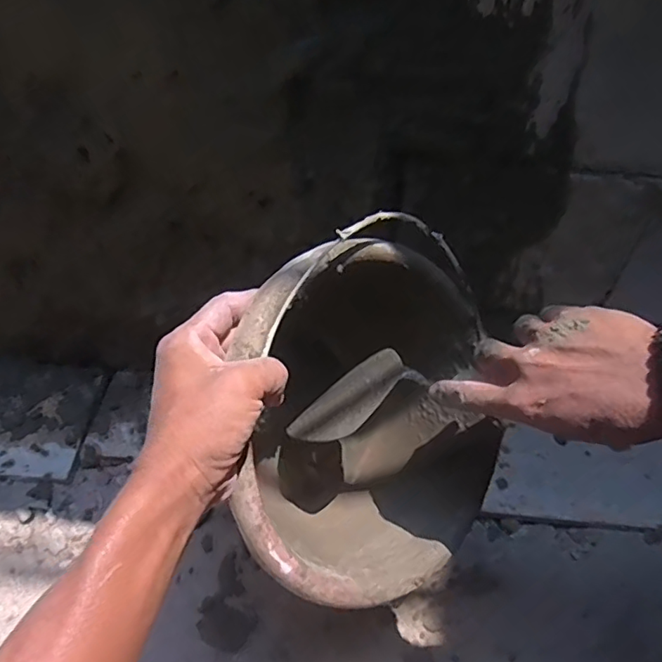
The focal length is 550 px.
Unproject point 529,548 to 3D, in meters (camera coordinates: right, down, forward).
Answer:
(0.243, 0.267, 0.672)

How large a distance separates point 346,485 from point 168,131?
384 mm

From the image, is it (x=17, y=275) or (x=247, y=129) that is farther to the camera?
(x=17, y=275)

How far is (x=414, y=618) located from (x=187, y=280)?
19.18 inches

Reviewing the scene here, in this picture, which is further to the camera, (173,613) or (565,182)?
(173,613)

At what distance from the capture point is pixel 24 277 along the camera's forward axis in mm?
709

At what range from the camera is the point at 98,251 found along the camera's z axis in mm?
671

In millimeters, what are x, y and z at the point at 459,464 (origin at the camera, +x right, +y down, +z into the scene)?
(108, 111, 459)

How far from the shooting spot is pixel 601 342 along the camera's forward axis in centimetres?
31.8

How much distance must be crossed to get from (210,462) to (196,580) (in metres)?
0.430

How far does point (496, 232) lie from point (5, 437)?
69.4cm

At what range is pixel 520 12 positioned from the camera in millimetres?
454

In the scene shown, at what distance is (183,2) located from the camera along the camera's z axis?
18.15 inches

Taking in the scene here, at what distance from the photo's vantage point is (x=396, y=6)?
0.453 m

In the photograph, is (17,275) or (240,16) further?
(17,275)

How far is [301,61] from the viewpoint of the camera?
1.579 ft

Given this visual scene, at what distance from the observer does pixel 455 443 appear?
471mm

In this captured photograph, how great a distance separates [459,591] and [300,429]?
327 mm

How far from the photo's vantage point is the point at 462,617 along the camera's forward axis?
24.58 inches

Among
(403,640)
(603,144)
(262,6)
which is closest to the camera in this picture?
(262,6)

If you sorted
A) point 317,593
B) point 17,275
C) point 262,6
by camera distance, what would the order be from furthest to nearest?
1. point 17,275
2. point 262,6
3. point 317,593

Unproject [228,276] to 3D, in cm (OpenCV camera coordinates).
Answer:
(-12.9, -6.9, 69.3)

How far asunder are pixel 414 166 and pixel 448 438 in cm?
27.2
